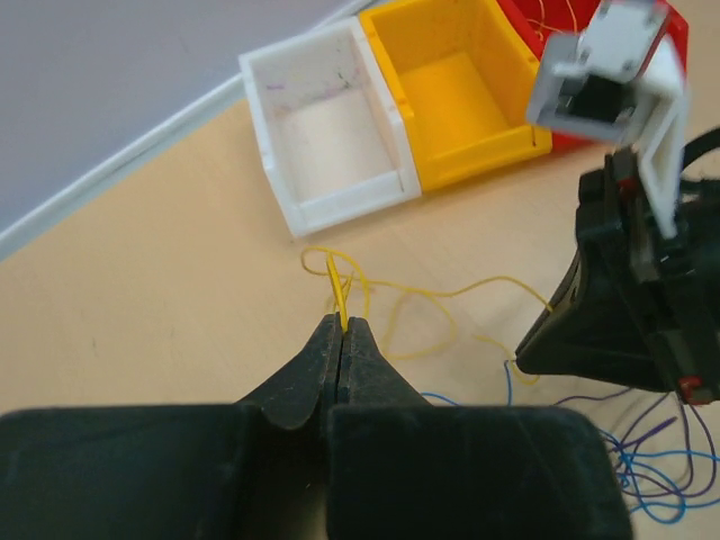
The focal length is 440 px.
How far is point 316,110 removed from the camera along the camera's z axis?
1.554 feet

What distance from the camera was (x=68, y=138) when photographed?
18.03 inches

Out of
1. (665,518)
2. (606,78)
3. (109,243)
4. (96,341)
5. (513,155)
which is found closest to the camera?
(606,78)

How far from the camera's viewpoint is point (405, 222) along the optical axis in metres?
0.411

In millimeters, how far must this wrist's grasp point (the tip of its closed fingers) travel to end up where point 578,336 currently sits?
131

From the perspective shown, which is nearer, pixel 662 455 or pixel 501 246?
pixel 662 455

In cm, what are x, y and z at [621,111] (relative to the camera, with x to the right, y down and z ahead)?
(8.7, -5.5, 14.6)

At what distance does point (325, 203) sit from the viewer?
0.382 meters

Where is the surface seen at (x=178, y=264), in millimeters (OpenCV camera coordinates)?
(-182, -11, 431)

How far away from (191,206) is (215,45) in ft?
0.604

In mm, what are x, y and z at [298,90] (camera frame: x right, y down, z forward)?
(-68, -194, 458)

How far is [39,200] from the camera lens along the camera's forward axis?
487 mm

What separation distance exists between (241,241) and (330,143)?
0.136 metres

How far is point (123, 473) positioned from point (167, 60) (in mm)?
529

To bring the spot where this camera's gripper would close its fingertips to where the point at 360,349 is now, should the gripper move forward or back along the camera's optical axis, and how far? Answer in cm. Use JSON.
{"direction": "back", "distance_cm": 4.0}

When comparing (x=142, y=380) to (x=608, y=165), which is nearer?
(x=608, y=165)

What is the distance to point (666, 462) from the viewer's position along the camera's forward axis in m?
0.306

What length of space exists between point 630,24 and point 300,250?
31.6 centimetres

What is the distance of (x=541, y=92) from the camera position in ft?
0.498

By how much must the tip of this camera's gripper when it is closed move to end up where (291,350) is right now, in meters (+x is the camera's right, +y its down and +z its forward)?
(-0.056, 0.048, 0.231)

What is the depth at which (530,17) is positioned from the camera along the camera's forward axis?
0.432 m

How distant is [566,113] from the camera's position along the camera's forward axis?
15.3cm

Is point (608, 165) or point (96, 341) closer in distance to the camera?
point (608, 165)

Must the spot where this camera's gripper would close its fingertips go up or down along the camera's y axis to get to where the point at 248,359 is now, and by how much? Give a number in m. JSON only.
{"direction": "down", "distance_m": 0.056}

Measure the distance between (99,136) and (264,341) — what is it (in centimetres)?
30.5

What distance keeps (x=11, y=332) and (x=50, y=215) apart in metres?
0.138

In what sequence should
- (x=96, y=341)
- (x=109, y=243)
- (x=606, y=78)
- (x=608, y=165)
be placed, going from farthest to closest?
1. (x=109, y=243)
2. (x=96, y=341)
3. (x=608, y=165)
4. (x=606, y=78)
